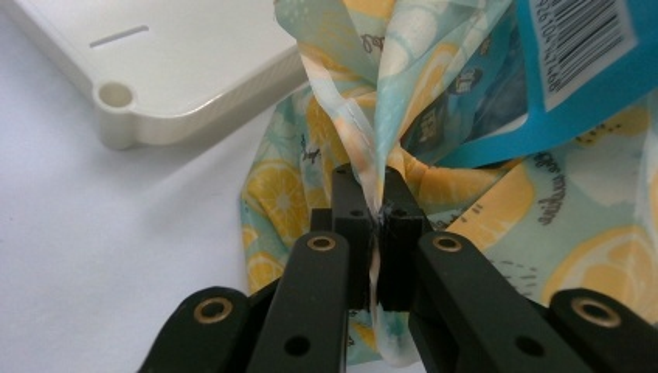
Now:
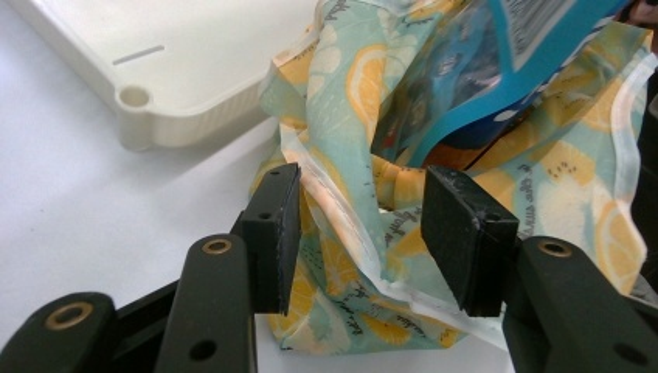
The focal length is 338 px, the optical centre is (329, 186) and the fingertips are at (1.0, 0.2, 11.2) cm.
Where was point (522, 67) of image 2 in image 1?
[555, 108]
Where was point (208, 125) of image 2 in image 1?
[198, 122]
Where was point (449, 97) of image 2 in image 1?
[467, 125]
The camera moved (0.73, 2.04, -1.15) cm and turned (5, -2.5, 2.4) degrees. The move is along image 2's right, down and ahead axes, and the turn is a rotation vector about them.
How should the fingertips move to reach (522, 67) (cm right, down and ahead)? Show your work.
In image 1: (555, 108)
Lens distortion: small
Corrected for the turn = (555, 108) rotated by (-5, 2.5, -2.4) degrees = (570, 127)
Shift in y = 127 − 67 = 60 px
Pixels from centre = 127 − 186 = -59 px
Depth = (focal length × move down − pixels from centre × move ahead) / shift = (338 × 2.04 − (-59) × (-1.15)) / 60 = (689.52 − 67.85) / 60 = 621.67 / 60 = 10.4 cm
Right of the camera = (x − centre x) × depth / focal length = (522 − 329) × 10.4 / 338 = 5.9 cm
Down from the camera = (y − centre y) × depth / focal length = (67 − 186) × 10.4 / 338 = -3.7 cm
From the fingertips = (right, down, depth) − fingertips = (5.9, -3.7, 10.4) − (1.0, 0.2, 11.2) = (4.9, -3.9, -0.8) cm
Would the fingertips close on that exact spot? no
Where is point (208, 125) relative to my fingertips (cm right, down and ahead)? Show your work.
In image 1: (198, 122)
Lens distortion: small
Corrected for the turn = (198, 122) rotated by (-5, 2.5, -2.4) degrees = (214, 158)
Shift in y = 158 − 125 = 33 px
Pixels from centre = 158 − 186 = -28 px
Depth = (focal length × move down − pixels from centre × move ahead) / shift = (338 × 2.04 − (-28) × (-1.15)) / 33 = (689.52 − 32.2) / 33 = 657.32 / 33 = 19.9 cm
Right of the camera = (x − centre x) × depth / focal length = (208 − 329) × 19.9 / 338 = -7.1 cm
Down from the camera = (y − centre y) × depth / focal length = (125 − 186) × 19.9 / 338 = -3.6 cm
From the fingertips = (right, down, depth) − fingertips = (-7.1, -3.6, 19.9) − (1.0, 0.2, 11.2) = (-8.1, -3.8, 8.7) cm
Would the fingertips close on that exact spot? no
